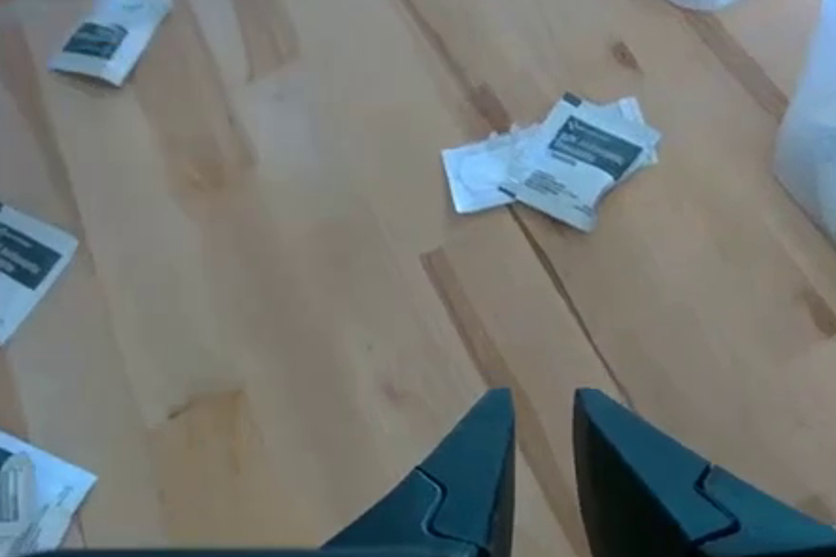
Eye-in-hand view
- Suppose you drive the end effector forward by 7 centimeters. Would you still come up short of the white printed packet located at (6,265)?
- Yes.
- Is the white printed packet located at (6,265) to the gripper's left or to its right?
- Left, no doubt.
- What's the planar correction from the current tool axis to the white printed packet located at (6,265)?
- You'd move 23.4 centimeters to the left and 2.0 centimeters down.
